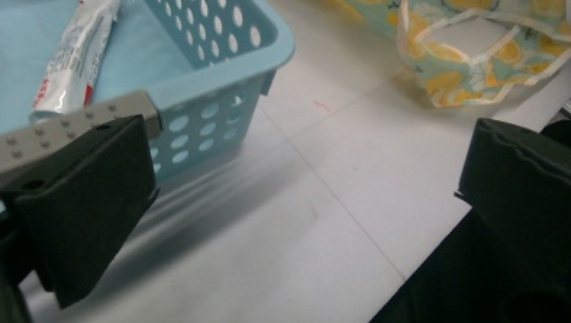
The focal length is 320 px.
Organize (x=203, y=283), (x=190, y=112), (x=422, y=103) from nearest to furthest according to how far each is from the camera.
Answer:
(x=190, y=112), (x=203, y=283), (x=422, y=103)

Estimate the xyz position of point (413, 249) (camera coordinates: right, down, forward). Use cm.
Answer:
(7.7, 5.3, 18.8)

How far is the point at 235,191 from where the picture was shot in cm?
18.0

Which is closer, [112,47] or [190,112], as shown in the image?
[190,112]

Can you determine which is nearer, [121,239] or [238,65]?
[121,239]

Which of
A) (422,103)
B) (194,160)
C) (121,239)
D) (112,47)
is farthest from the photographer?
(422,103)

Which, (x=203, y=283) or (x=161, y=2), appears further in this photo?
(x=161, y=2)

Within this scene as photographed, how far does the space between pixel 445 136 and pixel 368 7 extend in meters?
0.119

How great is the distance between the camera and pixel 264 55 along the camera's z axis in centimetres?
11.9

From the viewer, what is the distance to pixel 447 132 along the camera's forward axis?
0.802 feet

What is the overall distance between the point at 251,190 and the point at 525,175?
0.452 ft

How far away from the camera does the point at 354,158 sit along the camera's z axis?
0.694 ft

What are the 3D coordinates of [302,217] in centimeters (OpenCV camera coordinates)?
(1.0, 3.3, 18.2)

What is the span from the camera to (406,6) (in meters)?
0.226

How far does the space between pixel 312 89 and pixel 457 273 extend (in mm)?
153

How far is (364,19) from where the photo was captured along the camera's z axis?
28.8 cm

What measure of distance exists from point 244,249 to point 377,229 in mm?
81

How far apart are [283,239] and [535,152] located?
0.423 feet

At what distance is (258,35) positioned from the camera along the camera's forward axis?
0.460 ft

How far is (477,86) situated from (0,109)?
1.060 feet

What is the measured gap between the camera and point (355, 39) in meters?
0.273

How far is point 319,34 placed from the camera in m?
0.266

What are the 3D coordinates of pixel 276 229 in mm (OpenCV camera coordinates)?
(-5, 38, 175)
